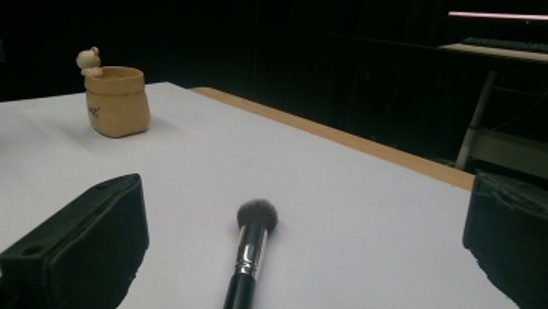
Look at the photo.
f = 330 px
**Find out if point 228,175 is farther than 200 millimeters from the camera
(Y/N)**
Y

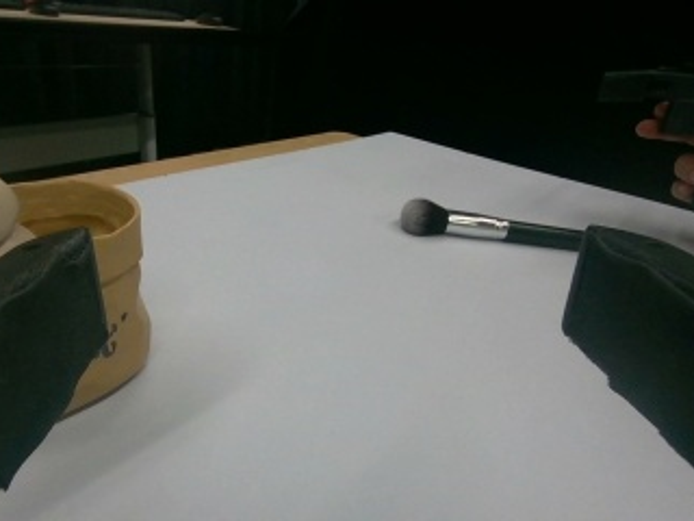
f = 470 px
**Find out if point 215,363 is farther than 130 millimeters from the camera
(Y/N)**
Y

